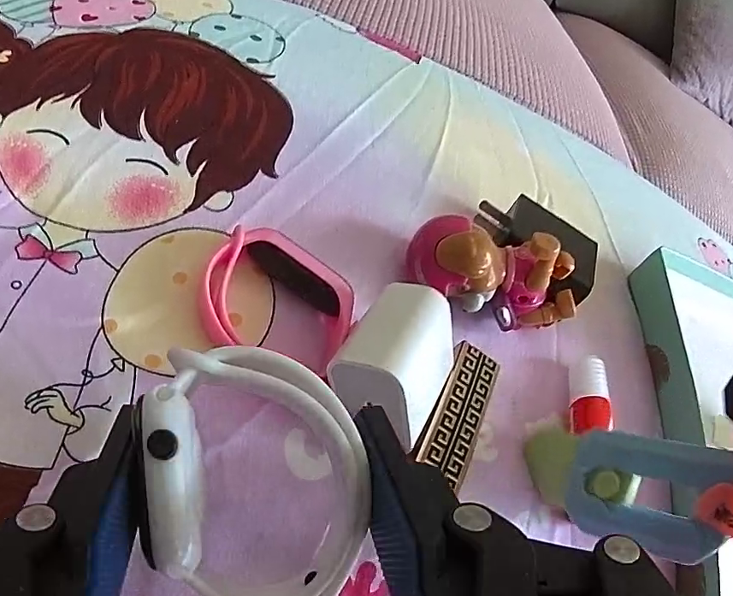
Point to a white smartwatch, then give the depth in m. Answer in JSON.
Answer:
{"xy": [182, 467], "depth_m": 0.091}

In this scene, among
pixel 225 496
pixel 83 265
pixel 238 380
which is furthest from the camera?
pixel 83 265

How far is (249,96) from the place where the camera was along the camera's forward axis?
9.73 inches

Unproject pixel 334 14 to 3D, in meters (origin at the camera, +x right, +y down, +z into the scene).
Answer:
(-0.016, -0.221, 0.372)

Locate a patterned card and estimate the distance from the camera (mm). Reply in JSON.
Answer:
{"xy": [460, 425], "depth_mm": 186}

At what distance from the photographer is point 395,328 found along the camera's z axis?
0.167 metres

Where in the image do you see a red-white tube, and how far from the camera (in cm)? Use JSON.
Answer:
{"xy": [588, 395], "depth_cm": 21.5}

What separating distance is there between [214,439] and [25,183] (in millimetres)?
127

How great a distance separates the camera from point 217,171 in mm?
213

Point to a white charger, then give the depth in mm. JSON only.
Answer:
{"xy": [391, 365], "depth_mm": 155}

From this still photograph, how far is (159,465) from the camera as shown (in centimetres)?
8.9

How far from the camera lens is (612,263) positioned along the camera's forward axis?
30.5 cm

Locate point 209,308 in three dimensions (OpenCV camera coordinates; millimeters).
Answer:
(-52, 4, 169)

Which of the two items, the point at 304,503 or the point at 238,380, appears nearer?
the point at 238,380

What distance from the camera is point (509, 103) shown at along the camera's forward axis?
0.375 meters

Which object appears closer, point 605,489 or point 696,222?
point 605,489

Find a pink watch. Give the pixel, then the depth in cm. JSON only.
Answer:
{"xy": [274, 286], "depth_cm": 19.9}

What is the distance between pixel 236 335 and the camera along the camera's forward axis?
18.2 centimetres

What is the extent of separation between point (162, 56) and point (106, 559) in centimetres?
24.8

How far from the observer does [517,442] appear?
8.24 inches

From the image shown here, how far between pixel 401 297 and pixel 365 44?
229 millimetres

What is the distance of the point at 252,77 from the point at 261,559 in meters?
0.229
